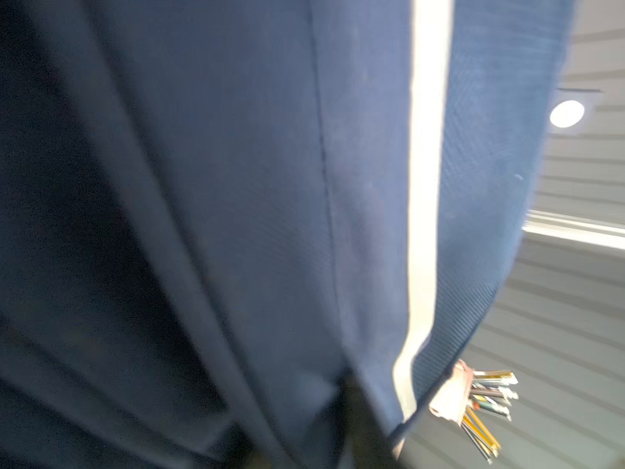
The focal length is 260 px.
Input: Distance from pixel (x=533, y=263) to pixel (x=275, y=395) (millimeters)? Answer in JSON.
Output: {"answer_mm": 803}
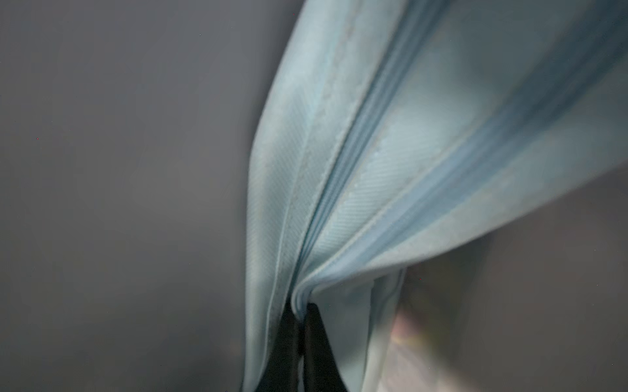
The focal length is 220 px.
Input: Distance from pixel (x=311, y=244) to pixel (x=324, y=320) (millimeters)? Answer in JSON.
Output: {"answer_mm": 41}
